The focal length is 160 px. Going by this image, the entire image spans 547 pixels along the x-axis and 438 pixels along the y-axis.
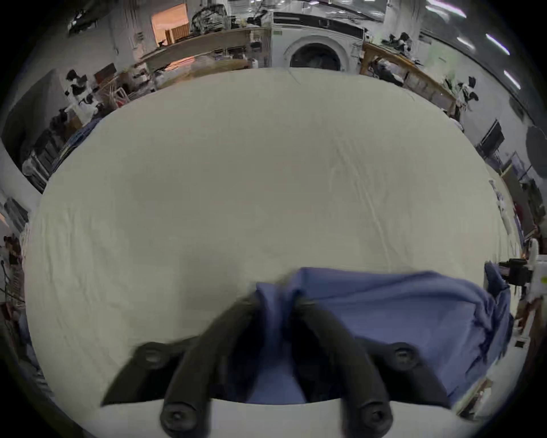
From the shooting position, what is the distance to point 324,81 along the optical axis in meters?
0.318

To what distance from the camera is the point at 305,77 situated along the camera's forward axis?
319mm

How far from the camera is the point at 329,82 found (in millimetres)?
318
